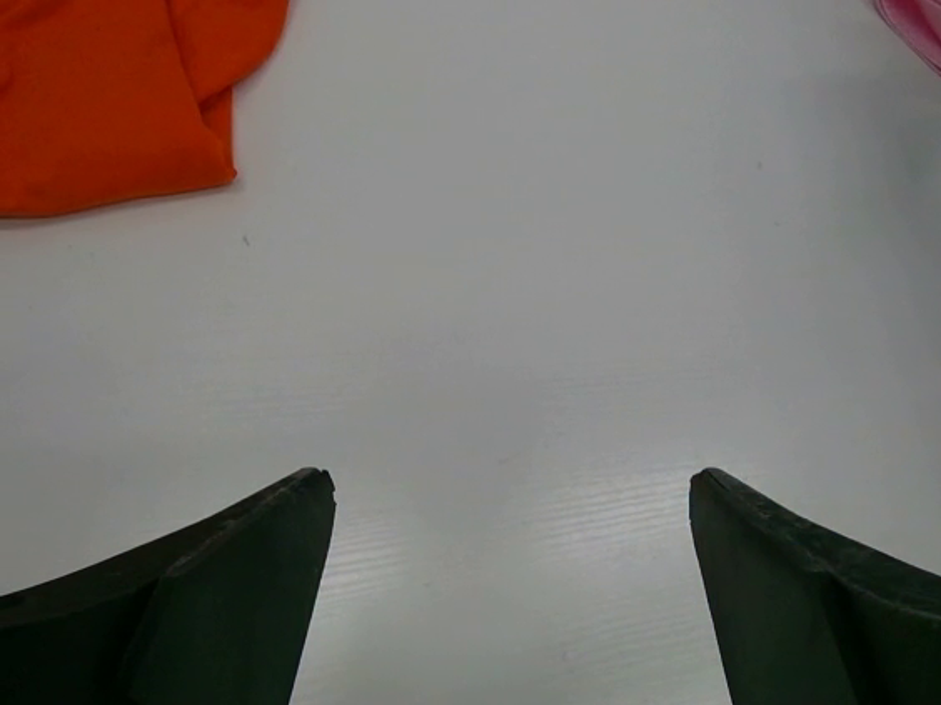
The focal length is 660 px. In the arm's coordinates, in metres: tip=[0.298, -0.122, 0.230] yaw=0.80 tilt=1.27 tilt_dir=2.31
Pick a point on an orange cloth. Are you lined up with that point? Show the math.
Orange cloth: pixel (117, 85)
Going straight down, the gripper lands at: (444, 585)
Gap right in the picture ≈ -0.201 m
Gap up in the picture ≈ 0.266 m
Picture right, in the arm's axes = (cos(yaw), sin(yaw)) = (cos(0.80), sin(0.80)) = (0.697, 0.717)
Picture up, in the arm's axes = (-sin(yaw), cos(yaw)) = (-0.717, 0.697)
Move = gap right · picture right + gap up · picture up = -0.201 · (0.697, 0.717) + 0.266 · (-0.717, 0.697) = (-0.331, 0.041) m
Target = tip + move = (0.298, -0.122) + (-0.331, 0.041) = (-0.033, -0.081) m
Distance to move = √((-0.331)² + 0.041²) = 0.334 m
Lined up (within 0.02 m)? 0.334 ≥ 0.02, so no
